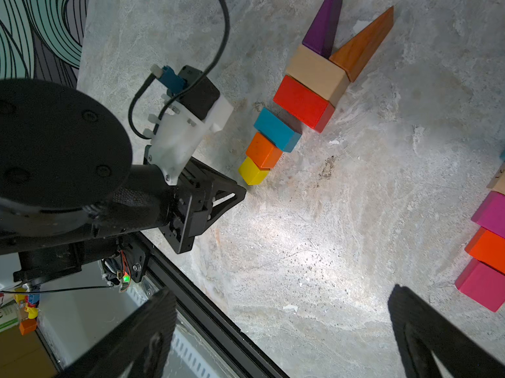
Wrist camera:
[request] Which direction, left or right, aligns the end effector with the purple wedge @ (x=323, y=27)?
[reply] right
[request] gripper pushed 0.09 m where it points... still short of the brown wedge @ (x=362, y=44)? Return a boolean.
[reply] true
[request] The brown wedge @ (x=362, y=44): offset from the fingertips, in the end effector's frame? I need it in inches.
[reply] right 3.1, then up 4.4, then forward 7.3
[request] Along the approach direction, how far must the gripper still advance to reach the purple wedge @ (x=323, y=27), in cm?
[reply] 20.9
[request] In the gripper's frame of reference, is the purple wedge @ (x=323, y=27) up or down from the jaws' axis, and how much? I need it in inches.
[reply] up 5.1
